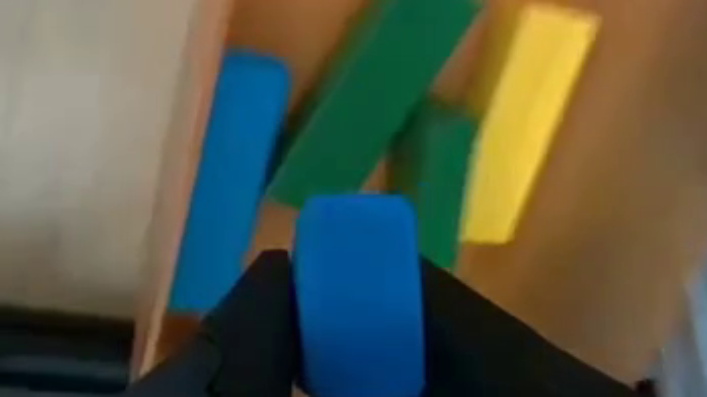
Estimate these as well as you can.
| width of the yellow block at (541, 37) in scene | 25 millimeters |
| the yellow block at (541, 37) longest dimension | 59 millimeters |
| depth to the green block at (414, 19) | 158 millimeters |
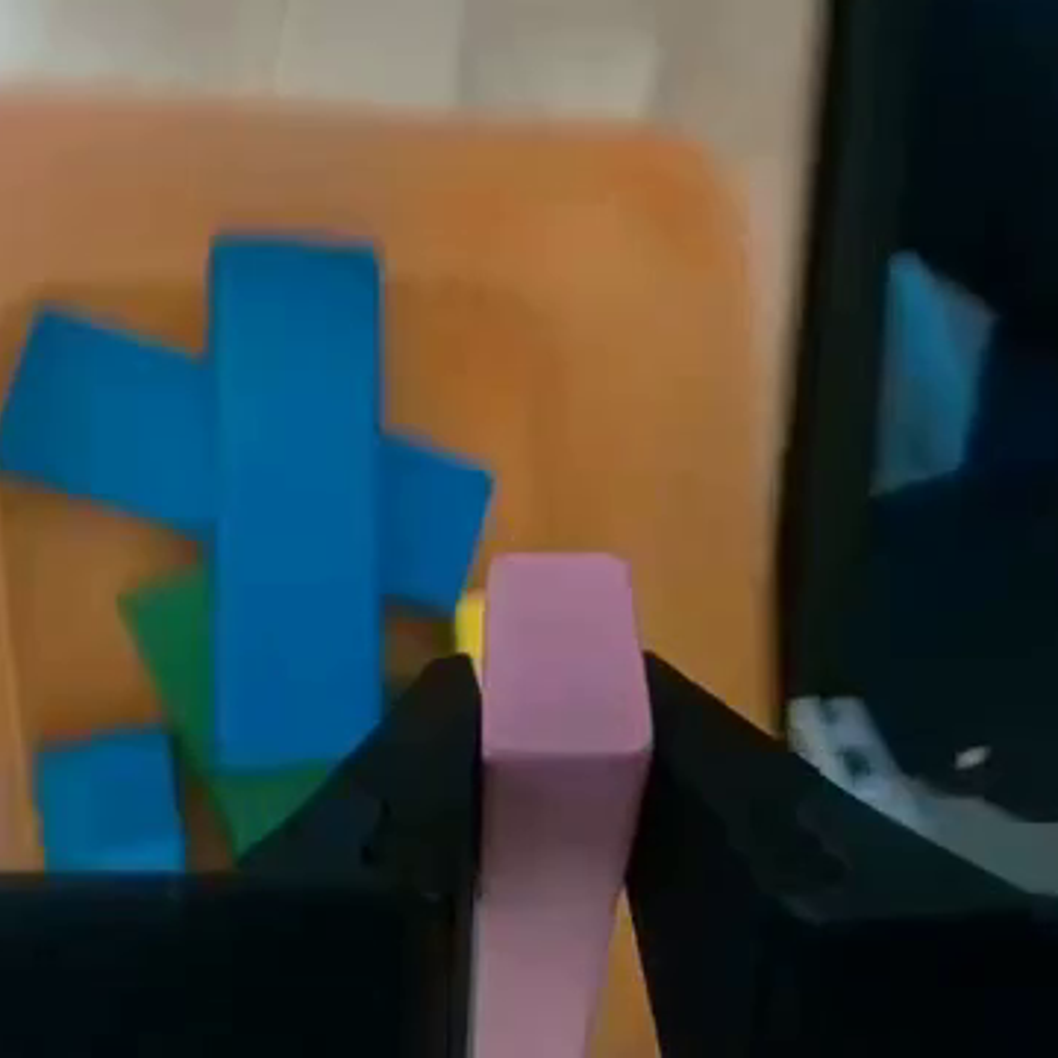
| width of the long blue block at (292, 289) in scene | 25 millimeters |
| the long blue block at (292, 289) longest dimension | 81 millimeters |
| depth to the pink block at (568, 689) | 86 millimeters |
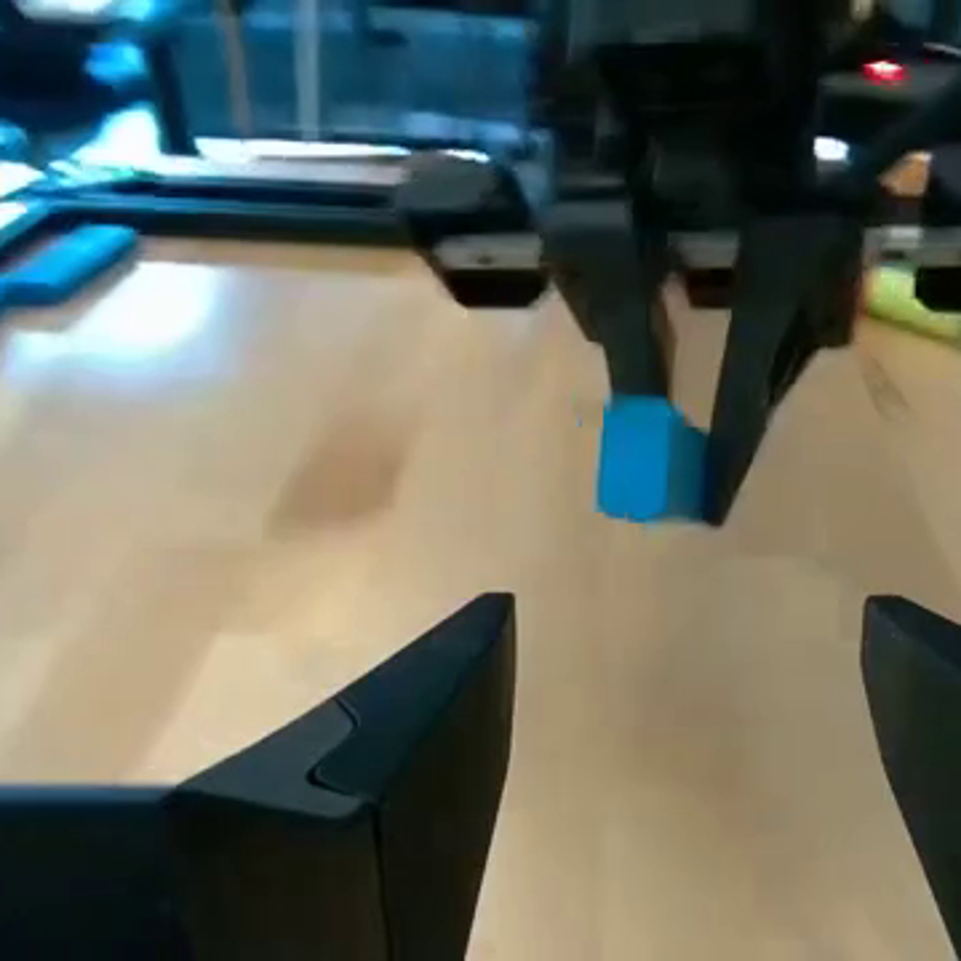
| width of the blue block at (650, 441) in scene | 25 millimeters |
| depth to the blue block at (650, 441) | 199 millimeters |
